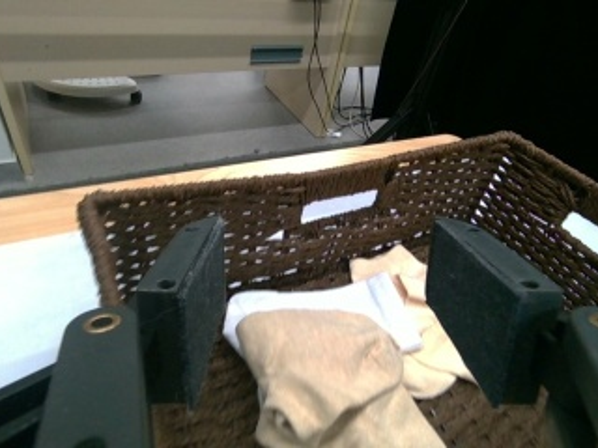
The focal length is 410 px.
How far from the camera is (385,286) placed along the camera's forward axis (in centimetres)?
34.2

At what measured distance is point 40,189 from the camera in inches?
51.63

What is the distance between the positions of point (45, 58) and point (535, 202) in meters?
1.356

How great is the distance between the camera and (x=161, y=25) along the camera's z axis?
4.192ft

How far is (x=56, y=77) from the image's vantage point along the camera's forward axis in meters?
1.232

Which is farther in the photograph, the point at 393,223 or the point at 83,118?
the point at 83,118

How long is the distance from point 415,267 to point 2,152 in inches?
55.47

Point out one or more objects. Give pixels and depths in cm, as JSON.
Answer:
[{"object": "tan sock", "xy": [327, 372], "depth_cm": 24.1}]

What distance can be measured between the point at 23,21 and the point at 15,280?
113.5 centimetres

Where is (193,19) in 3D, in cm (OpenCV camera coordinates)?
(-34.7, -67.1, 131.3)

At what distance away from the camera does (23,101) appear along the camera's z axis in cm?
151.2

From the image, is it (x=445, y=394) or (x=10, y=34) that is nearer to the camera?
(x=445, y=394)

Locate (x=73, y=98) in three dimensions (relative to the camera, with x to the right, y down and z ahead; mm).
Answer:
(-1026, -575, 1800)

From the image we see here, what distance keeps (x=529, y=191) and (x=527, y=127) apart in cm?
104.7

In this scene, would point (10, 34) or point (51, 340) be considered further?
point (10, 34)

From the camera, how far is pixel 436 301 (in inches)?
3.98

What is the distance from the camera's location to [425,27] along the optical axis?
1.471m

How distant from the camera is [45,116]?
65.05 inches
